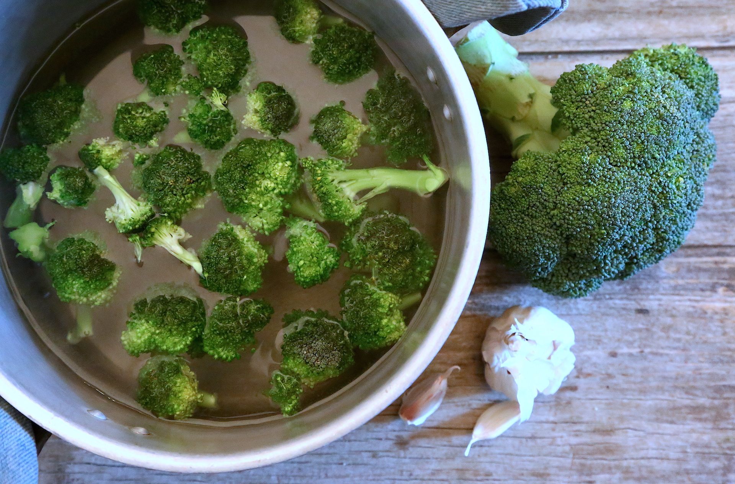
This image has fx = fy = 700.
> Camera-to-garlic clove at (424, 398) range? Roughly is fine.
approximately 370mm
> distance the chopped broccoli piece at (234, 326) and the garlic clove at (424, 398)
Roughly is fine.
approximately 107mm
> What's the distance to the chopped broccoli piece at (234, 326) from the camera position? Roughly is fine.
approximately 341mm
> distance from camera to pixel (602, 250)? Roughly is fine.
approximately 342mm
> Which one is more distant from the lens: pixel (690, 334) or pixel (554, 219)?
pixel (690, 334)
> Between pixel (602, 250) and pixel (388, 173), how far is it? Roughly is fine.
approximately 111mm
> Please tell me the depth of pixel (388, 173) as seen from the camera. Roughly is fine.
approximately 352mm
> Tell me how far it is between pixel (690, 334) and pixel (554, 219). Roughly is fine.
approximately 123mm
